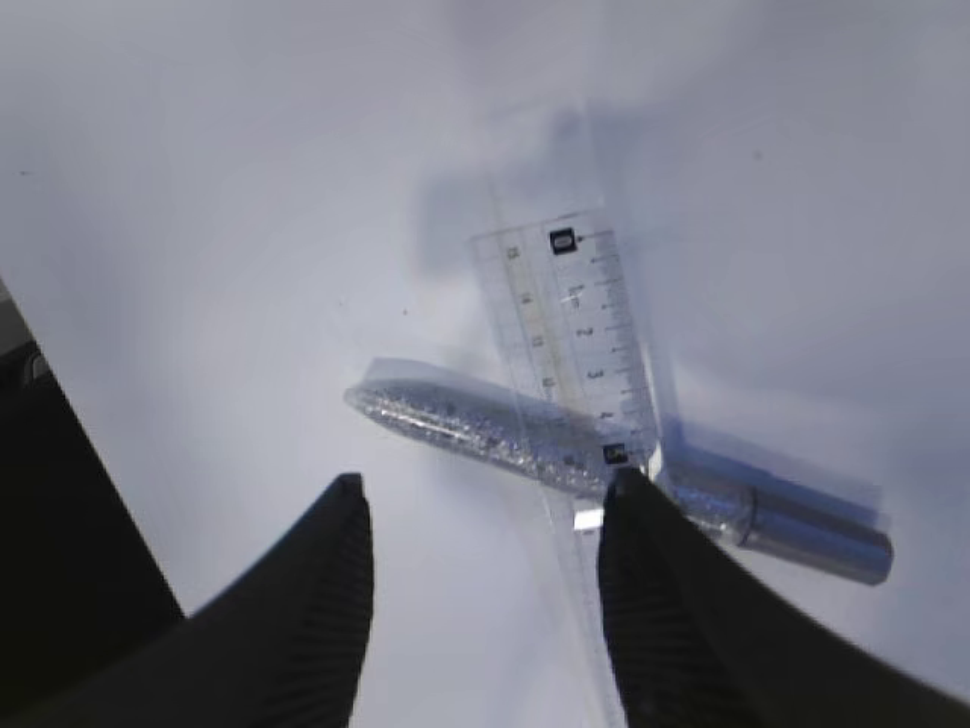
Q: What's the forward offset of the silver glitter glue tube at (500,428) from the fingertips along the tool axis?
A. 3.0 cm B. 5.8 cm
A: B
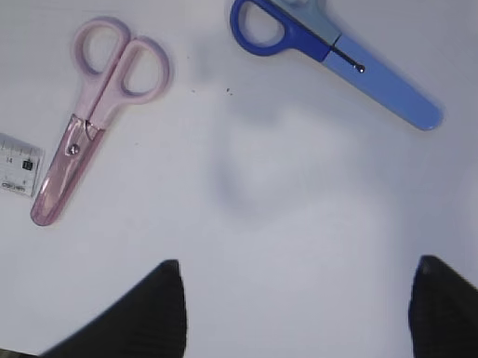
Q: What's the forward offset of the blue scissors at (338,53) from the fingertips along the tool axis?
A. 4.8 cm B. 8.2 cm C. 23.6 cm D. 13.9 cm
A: D
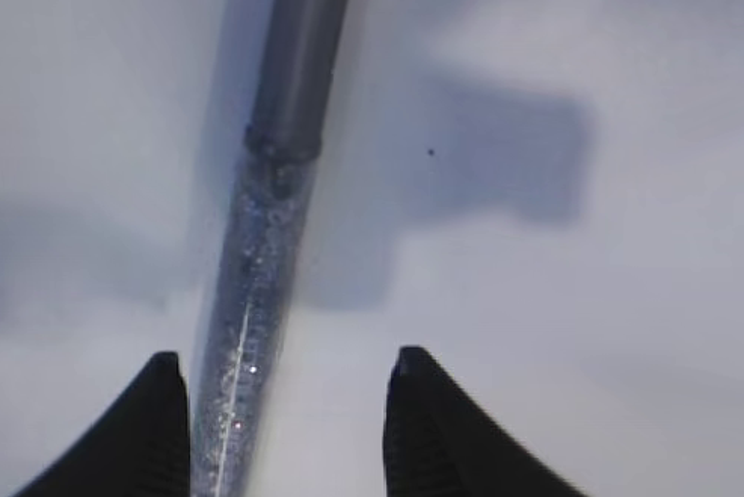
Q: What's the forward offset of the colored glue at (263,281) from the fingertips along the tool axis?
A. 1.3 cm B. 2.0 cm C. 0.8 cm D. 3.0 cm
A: D
